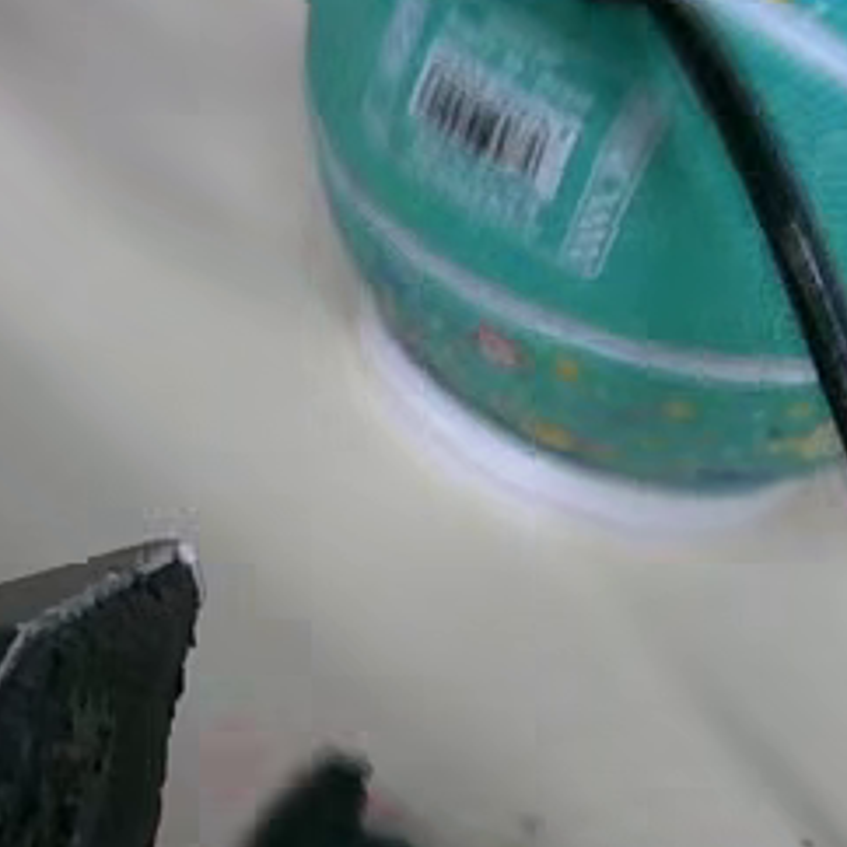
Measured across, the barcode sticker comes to 15 millimetres.
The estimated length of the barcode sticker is 30 millimetres.
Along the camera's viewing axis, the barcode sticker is 228 millimetres out.
